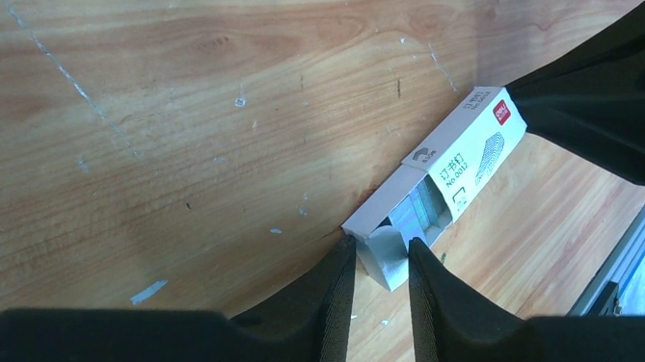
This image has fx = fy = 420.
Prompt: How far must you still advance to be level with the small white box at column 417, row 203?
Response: 0.6 inches ahead.

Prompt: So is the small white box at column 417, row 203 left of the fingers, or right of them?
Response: Easy: right.

